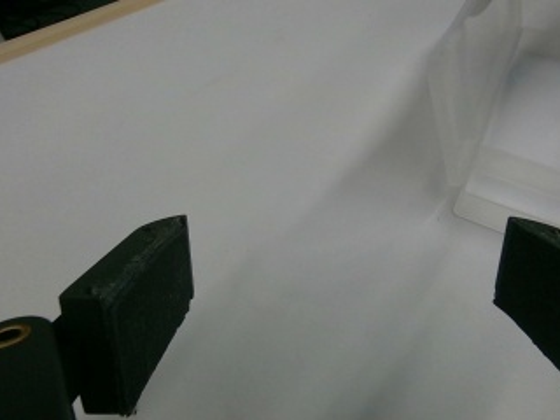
What's the depth to the spot at (452, 314)? Round it. Write numbers in words.

Seventeen centimetres.

What's the distance from my viewpoint to the spot at (478, 39)? Round it. Write numbers in words.

Twenty-one centimetres.

Determine the additional camera distance of the spot at (307, 394) over the spot at (182, 275). Round it. Write numbers in words.

Seven centimetres.

How far is the spot at (224, 140) from the spot at (464, 287)? Round it. Write numbers in words.

Seventeen centimetres.

how far the spot at (307, 394) from the spot at (478, 39)
Round it. Write numbers in words.

Twenty-one centimetres.

I want to know how far the spot at (224, 140) is from the camera. Round it. Write numbers in words.

Twenty-six centimetres.

For the spot at (464, 287) and the spot at (289, 156), whose distance to the camera is larger?

The spot at (289, 156).

